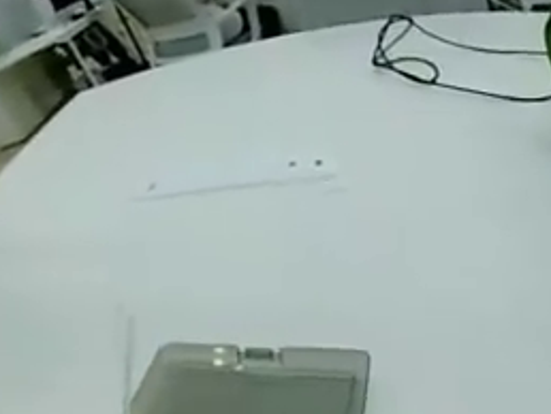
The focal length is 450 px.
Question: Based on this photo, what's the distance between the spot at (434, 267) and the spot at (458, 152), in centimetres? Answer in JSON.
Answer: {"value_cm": 18.6}

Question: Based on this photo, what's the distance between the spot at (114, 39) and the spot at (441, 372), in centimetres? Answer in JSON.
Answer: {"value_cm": 428.2}

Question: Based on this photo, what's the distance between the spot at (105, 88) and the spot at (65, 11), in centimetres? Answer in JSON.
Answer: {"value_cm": 348.3}

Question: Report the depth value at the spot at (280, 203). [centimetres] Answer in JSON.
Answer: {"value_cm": 50.2}

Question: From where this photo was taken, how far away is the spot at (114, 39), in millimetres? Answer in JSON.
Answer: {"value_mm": 3900}

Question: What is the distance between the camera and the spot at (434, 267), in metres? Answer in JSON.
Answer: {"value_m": 0.377}

